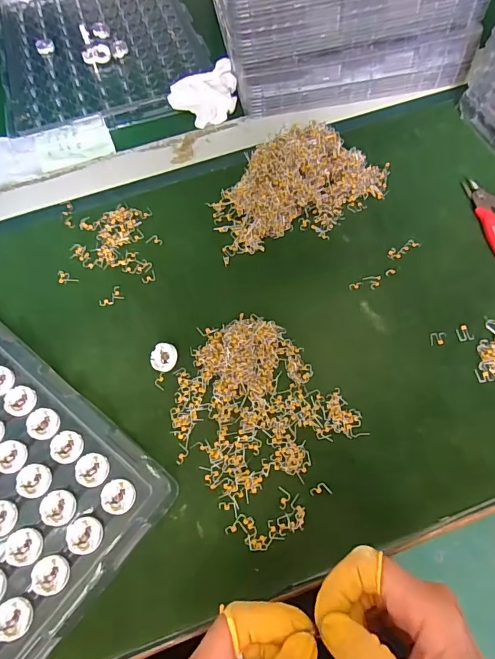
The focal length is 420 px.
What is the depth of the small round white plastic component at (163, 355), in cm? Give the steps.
Endpoints: (163, 342), (163, 373)
True size ≈ 2.5 cm
Size in pixels = 373 − 342 = 31 px
Depth = focal length × true size ÷ size in pixels = 420 × 2.5 ÷ 31 = 33.9 cm
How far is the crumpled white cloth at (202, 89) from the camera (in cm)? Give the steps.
Endpoints: (172, 108), (235, 76)
True size ≈ 8.0 cm
Size in pixels = √((235 − 172)² + (108 − 76)²) = 71 px
Depth = focal length × true size ÷ size in pixels = 420 × 8.0 ÷ 71 = 47.3 cm
